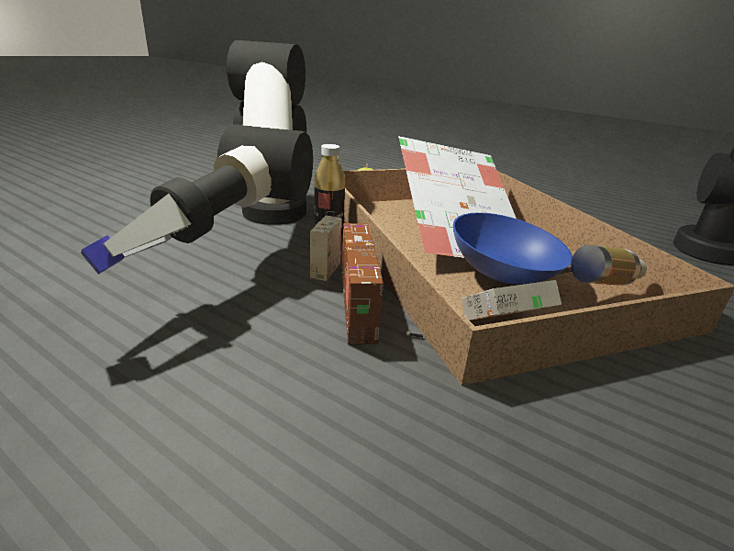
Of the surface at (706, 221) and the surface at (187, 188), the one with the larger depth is the surface at (706, 221).
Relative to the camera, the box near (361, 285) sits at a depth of 51 centimetres.
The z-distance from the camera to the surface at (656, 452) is 43 centimetres.
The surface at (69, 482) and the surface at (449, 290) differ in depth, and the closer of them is the surface at (69, 482).
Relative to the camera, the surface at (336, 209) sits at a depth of 78 centimetres.
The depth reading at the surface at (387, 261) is 67 centimetres.
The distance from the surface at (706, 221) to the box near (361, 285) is 74 centimetres.
